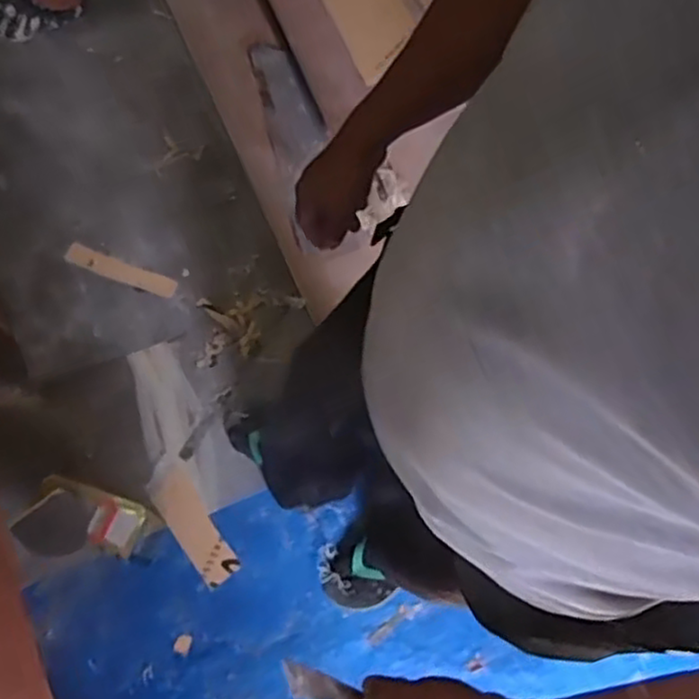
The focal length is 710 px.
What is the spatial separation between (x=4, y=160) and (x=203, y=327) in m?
0.59

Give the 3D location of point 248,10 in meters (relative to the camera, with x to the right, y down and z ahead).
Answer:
(-0.258, -0.870, 1.771)

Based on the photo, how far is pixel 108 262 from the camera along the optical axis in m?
1.50

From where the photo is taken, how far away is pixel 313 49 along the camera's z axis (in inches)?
64.34

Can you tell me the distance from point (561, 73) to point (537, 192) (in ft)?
0.14

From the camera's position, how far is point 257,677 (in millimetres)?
1265

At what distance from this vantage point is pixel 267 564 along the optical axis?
1.33m

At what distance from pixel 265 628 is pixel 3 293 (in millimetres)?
832

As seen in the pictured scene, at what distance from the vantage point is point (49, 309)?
4.802 feet

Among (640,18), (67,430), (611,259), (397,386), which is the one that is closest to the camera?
(640,18)

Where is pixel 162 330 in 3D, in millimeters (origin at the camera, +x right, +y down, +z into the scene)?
(-385, -42, 1462)

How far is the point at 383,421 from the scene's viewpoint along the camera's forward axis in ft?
1.46

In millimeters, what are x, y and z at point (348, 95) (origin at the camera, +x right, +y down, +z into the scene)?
(-2, -596, 1626)

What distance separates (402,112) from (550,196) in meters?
0.38

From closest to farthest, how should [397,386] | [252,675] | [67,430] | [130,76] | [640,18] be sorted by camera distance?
[640,18], [397,386], [252,675], [67,430], [130,76]

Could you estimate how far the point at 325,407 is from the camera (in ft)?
3.42

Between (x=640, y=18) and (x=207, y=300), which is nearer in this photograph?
(x=640, y=18)

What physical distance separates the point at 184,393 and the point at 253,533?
12.21 inches

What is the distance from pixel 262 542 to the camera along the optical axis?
52.93 inches

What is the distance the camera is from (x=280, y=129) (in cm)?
163.2

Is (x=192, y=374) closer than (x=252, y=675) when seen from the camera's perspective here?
No

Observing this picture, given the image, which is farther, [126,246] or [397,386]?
[126,246]

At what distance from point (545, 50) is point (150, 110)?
1525 millimetres
